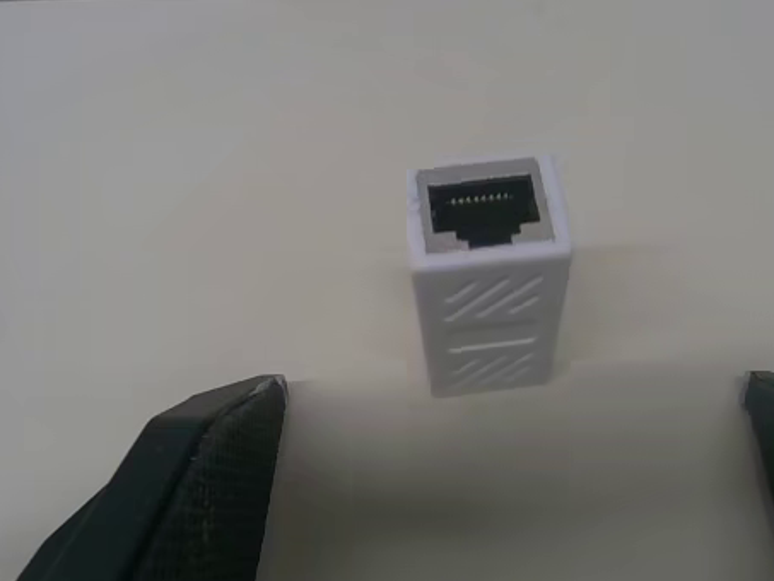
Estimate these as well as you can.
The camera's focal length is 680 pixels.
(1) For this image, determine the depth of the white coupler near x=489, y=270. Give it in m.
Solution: 0.086 m
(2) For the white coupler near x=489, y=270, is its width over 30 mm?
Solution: no
